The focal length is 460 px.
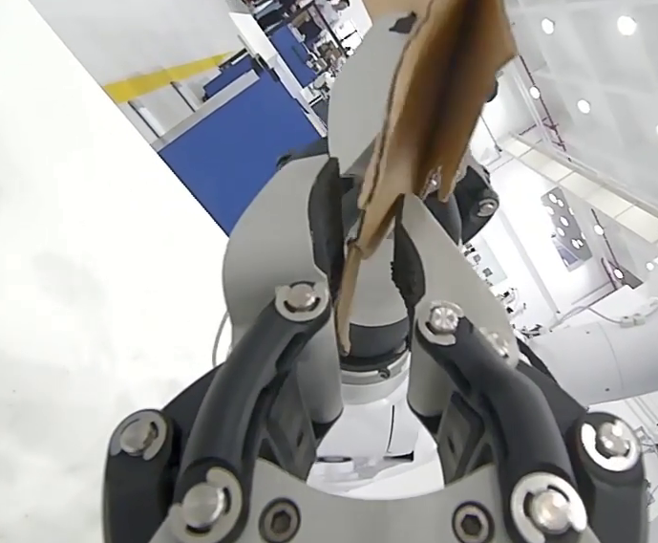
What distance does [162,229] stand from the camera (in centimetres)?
52.3

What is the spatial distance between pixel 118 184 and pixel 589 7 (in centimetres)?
613.7

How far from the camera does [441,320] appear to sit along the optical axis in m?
0.092

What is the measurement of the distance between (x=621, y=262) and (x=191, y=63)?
6.098 meters

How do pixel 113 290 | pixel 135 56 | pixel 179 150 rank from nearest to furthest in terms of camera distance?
pixel 113 290 → pixel 179 150 → pixel 135 56

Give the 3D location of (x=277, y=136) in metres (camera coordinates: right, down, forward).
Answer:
(-0.132, -0.342, 1.143)

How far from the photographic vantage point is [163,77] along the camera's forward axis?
2705 mm

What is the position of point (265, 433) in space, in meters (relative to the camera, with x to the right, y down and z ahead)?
(-0.010, 0.026, 0.078)

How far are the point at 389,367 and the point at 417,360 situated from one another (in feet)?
0.449

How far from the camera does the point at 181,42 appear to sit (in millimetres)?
3317

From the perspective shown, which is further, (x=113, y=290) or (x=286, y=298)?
(x=113, y=290)

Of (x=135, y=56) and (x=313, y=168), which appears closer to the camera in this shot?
(x=313, y=168)

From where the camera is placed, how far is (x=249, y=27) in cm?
235.2

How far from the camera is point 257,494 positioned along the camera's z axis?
0.069m

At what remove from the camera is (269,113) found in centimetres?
111.6

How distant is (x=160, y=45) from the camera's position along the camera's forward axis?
2.927 metres

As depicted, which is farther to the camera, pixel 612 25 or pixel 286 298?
pixel 612 25

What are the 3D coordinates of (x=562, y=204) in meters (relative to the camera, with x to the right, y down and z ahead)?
(3.457, -0.967, 6.401)

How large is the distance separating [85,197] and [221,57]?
4.087 m

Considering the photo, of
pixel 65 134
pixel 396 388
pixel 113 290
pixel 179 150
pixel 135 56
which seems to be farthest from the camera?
pixel 135 56

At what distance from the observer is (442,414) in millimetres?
90

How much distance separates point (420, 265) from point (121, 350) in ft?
1.120

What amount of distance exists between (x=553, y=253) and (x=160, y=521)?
23.613ft
